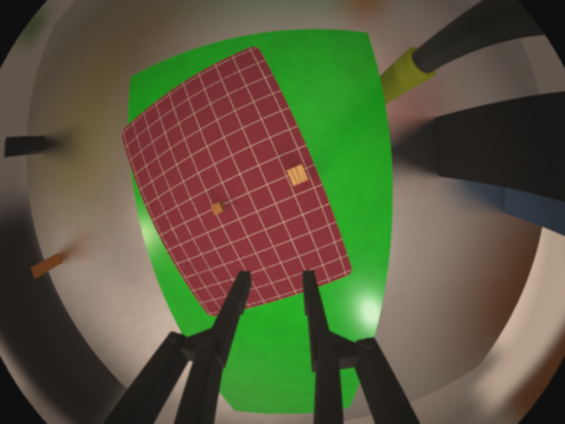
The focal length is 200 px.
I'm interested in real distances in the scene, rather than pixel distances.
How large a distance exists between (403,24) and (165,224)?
6.729 ft

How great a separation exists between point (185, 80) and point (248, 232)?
0.38 m

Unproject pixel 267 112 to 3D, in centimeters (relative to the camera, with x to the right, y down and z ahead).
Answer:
(-3.1, -19.8, 35.8)

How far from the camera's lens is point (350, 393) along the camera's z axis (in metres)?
0.58

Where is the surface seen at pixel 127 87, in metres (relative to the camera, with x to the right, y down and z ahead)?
(-1.294, -1.036, 1.047)

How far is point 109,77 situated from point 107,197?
1160 mm

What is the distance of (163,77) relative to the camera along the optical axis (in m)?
0.34

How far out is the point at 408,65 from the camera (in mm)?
305

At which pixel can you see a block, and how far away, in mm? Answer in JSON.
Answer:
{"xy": [297, 175], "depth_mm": 352}

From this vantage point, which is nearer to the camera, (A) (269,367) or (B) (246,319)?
(B) (246,319)

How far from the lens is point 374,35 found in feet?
3.01

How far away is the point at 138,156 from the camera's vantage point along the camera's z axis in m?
0.38

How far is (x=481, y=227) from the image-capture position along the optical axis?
3.945 ft

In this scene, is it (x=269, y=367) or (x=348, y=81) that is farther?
(x=269, y=367)

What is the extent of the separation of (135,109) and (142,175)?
0.18 meters

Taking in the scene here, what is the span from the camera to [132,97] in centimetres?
35.0

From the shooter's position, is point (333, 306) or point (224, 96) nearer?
point (224, 96)

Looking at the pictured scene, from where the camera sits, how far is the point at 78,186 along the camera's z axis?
4.121 ft
